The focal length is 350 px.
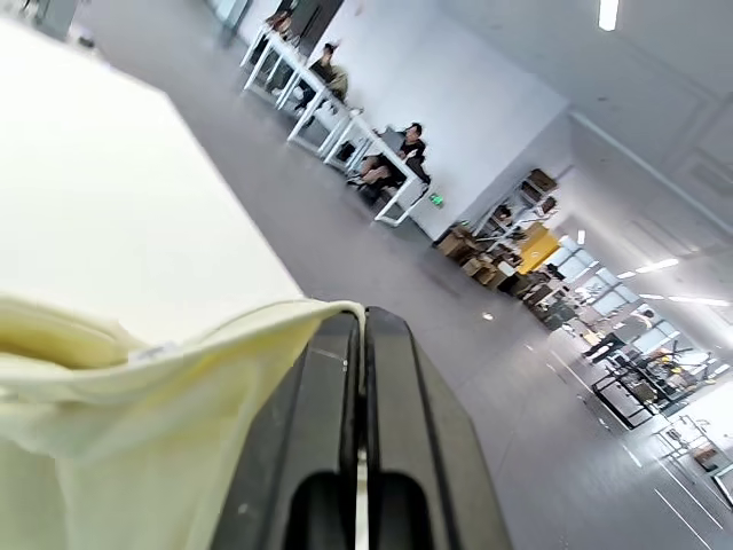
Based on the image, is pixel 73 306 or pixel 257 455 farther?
pixel 73 306

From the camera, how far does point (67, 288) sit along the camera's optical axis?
30.4cm

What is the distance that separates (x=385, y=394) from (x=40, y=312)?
0.821ft

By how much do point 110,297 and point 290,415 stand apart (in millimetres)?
346

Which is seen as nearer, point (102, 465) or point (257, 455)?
point (257, 455)

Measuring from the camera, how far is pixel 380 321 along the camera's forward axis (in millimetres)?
83

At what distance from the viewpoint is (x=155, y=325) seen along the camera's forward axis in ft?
1.099

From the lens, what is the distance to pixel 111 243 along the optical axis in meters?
0.375

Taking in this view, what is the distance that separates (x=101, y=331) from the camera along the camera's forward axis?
23.8 cm

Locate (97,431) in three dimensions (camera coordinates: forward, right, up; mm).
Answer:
(153, -118, -61)

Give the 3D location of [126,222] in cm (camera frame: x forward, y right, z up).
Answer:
(41.3, -28.3, 8.5)

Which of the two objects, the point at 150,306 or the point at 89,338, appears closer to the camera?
the point at 89,338

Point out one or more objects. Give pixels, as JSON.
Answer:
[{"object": "fabric", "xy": [138, 401]}]

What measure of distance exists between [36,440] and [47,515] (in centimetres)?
5.7

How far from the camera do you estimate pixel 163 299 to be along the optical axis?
364 mm

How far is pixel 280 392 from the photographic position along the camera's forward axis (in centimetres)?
6.7

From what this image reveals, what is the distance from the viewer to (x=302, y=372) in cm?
6.9

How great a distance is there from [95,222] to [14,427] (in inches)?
11.46
